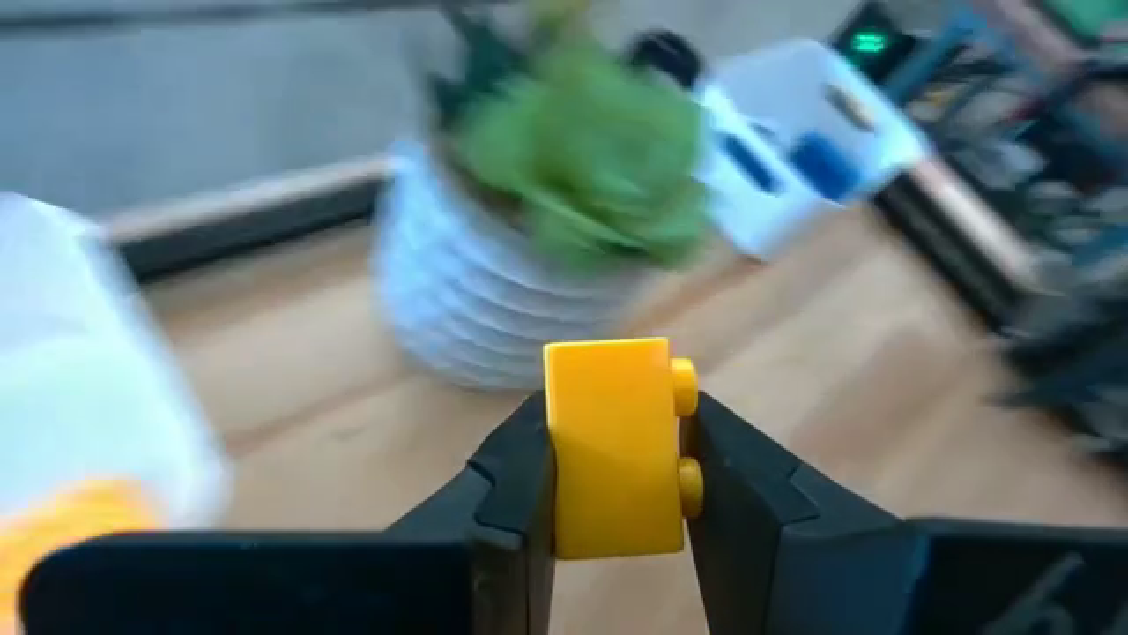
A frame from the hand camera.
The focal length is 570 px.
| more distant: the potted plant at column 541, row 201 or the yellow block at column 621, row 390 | the potted plant |
